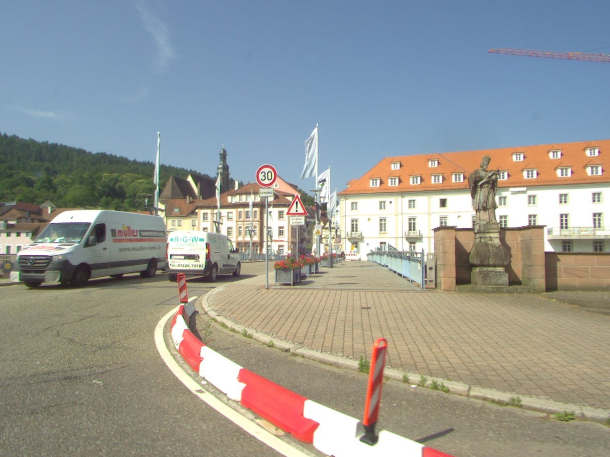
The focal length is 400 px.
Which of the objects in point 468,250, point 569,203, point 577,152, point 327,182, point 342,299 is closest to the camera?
point 342,299

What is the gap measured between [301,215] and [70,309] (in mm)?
8184

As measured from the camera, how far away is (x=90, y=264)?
12810 millimetres

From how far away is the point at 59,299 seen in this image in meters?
9.25

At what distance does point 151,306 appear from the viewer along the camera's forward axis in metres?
8.53

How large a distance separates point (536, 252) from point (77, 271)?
42.8 feet

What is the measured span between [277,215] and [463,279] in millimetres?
66661

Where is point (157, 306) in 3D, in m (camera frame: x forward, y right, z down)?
(8.57, -3.28, 1.66)

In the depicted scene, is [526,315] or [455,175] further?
[455,175]

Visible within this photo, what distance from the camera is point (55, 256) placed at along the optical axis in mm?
11687

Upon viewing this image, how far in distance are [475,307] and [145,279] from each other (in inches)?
460

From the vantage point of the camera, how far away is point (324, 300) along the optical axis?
8873 mm

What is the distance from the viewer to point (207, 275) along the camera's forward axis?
14043 millimetres

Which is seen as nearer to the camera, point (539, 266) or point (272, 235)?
point (539, 266)

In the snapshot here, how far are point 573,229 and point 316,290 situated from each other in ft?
190

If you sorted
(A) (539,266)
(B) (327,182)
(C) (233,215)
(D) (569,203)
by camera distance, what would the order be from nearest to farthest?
(A) (539,266) < (B) (327,182) < (D) (569,203) < (C) (233,215)

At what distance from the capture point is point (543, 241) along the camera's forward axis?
10072mm

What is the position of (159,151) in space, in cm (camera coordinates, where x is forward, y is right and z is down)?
(2613, -980, -497)

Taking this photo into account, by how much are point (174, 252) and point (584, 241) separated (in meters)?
59.5

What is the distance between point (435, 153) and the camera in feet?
226

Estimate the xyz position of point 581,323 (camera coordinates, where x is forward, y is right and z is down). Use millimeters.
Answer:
(7374, 4964, 1640)

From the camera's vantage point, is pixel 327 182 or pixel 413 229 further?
pixel 413 229

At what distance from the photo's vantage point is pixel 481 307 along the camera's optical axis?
842 cm
